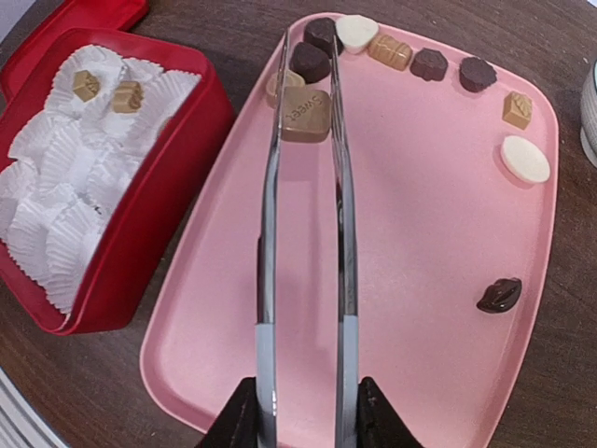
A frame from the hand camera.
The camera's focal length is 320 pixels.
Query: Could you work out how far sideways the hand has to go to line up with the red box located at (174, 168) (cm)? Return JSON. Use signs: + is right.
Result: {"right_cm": -7.4}
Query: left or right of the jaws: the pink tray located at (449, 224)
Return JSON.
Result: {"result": "right"}
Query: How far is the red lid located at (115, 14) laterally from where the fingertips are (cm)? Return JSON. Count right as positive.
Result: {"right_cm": -21.2}
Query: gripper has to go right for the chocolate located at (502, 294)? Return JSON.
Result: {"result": true}
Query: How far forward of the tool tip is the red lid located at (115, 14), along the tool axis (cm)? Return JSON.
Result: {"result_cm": 26.4}
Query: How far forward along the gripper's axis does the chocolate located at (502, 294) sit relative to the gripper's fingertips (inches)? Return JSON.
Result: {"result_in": 2.6}
